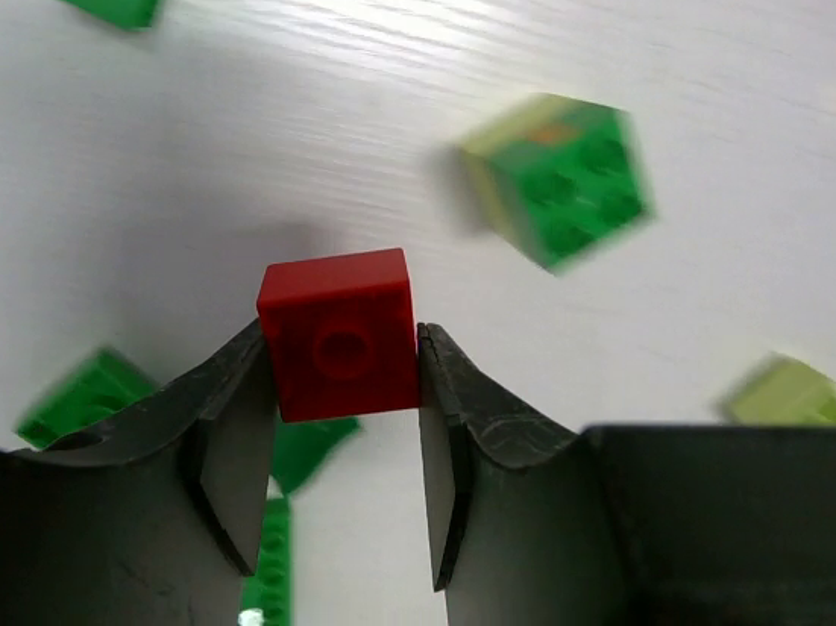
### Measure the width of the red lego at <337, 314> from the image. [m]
That'd be about 0.031m.

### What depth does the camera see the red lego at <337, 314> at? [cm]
Roughly 12.3cm.

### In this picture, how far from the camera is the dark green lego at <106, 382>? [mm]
Looks like 167mm.

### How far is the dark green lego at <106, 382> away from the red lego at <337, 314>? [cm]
Best guess: 8.4cm.

